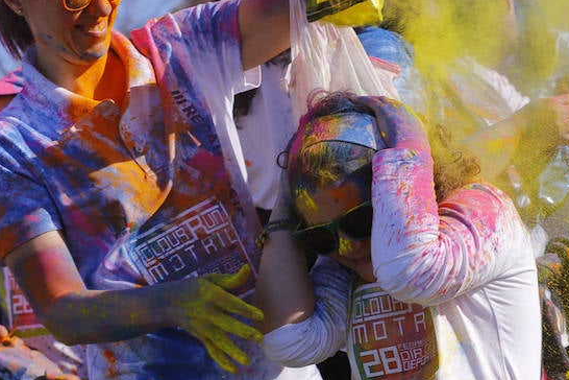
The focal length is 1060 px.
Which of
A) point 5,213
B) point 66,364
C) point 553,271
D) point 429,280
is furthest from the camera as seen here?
point 66,364

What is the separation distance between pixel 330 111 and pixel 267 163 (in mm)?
776

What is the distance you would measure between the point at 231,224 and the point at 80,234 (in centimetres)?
31

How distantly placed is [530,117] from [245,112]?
0.89 meters

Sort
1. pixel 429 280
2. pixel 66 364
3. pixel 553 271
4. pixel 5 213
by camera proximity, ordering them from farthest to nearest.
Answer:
pixel 66 364 > pixel 553 271 > pixel 5 213 > pixel 429 280

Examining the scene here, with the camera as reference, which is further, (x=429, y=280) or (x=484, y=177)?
(x=484, y=177)

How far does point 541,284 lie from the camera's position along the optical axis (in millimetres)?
2500

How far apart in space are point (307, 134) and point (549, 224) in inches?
36.2

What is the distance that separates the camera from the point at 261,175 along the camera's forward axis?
2861mm

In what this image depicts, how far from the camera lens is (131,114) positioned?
224 cm

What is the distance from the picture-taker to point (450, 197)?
201 centimetres

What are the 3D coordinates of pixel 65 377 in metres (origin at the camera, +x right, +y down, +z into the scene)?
(-0.59, 0.50, 2.89)

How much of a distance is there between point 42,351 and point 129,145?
118cm

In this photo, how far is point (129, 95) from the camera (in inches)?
88.1

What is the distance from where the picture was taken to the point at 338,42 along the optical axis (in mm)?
2347

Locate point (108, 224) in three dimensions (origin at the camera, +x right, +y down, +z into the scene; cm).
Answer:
(-36, 7, 219)

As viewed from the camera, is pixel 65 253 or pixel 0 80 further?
pixel 0 80

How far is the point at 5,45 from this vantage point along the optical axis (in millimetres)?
2440

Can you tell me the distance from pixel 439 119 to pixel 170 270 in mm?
767

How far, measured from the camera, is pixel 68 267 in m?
2.11

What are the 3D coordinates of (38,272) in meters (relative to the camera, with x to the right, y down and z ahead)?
(-0.48, 0.16, 2.10)

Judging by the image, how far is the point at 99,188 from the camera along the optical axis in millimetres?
2170
